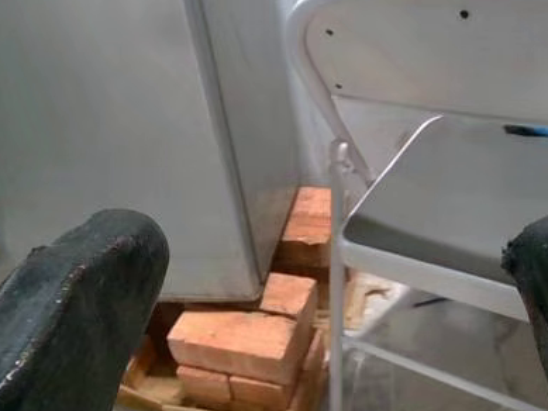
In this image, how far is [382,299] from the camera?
1.207 metres

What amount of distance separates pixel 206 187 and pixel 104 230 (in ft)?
2.457

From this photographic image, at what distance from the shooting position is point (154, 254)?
0.098 meters

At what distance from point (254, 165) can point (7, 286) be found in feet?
2.798

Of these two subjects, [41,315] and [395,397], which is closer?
[41,315]

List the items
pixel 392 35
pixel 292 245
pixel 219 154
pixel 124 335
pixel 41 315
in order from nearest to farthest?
1. pixel 41 315
2. pixel 124 335
3. pixel 392 35
4. pixel 219 154
5. pixel 292 245

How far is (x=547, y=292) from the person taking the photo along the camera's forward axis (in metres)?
0.090

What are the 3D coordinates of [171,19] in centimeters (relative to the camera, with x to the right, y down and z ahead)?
(-12.5, -22.6, 69.7)

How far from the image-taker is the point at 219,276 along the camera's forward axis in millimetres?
924

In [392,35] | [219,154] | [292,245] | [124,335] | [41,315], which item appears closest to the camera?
[41,315]

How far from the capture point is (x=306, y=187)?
1242 millimetres

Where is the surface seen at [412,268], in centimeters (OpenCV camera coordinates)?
(16.9, 7.7, 70.0)

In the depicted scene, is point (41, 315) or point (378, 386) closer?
point (41, 315)

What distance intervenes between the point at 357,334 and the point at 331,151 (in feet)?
1.638

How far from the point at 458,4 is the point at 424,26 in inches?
1.66

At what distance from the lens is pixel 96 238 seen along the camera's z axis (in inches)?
3.25

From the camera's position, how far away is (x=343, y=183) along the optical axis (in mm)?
783

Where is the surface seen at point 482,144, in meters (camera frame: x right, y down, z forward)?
(0.322, -0.095, 0.877)

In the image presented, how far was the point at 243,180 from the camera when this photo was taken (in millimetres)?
863

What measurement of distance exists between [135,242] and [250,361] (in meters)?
0.836

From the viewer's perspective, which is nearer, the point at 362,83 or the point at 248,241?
the point at 362,83

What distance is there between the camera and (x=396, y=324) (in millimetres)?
1143

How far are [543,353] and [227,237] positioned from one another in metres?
0.793
